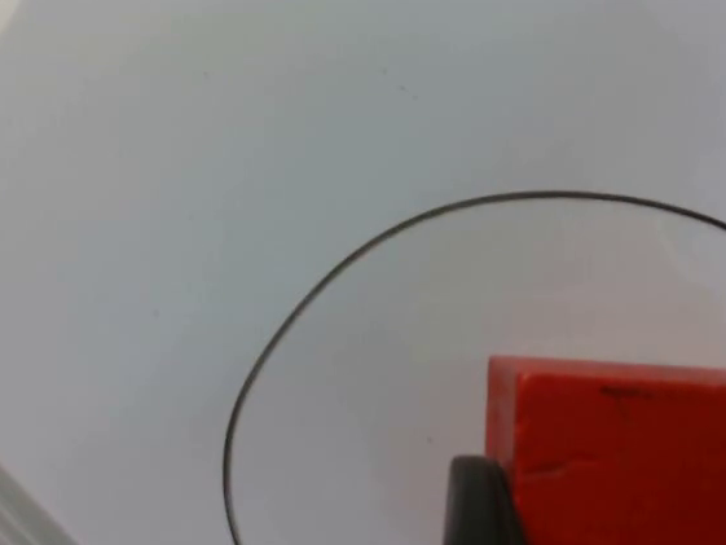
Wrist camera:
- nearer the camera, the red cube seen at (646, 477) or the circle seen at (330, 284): the red cube
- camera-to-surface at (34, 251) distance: 16 centimeters
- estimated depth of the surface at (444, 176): 15 centimeters
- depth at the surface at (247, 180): 16 centimeters
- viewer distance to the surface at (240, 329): 16 centimeters
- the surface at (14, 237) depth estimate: 16 centimeters
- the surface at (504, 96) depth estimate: 15 centimeters
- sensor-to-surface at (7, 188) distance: 16 centimeters
